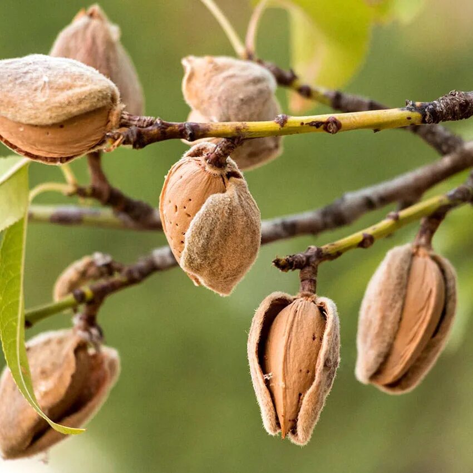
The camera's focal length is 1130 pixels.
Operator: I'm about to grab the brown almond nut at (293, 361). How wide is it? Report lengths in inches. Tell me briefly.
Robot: The brown almond nut at (293, 361) measures 1 inch across.
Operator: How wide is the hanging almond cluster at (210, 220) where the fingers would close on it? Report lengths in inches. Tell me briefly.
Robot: The hanging almond cluster at (210, 220) is approximately 1 inch in width.
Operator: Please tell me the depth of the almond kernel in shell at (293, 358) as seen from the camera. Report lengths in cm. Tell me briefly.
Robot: The almond kernel in shell at (293, 358) sits 28 centimetres from the camera.
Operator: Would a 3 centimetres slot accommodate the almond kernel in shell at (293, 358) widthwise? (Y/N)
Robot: Y
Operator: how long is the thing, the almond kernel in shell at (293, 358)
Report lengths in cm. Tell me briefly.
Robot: End to end, the almond kernel in shell at (293, 358) spans about 3 centimetres.
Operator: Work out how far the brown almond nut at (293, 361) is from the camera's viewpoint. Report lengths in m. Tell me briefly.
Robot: The brown almond nut at (293, 361) lies at roughly 0.28 metres from the camera.
